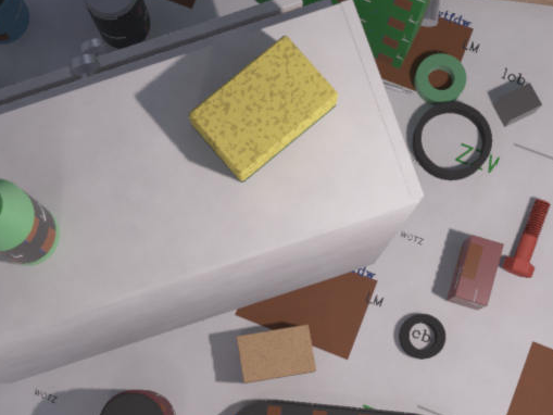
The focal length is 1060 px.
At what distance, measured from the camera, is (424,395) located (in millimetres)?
1251

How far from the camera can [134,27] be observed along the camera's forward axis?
126.4cm

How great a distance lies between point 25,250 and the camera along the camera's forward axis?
788mm

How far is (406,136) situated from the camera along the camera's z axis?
1.304 m

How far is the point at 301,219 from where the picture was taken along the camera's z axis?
0.858m

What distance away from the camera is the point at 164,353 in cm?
126.0

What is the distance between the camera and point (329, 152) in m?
0.868

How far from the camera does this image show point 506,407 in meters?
1.249

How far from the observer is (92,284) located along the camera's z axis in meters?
0.850
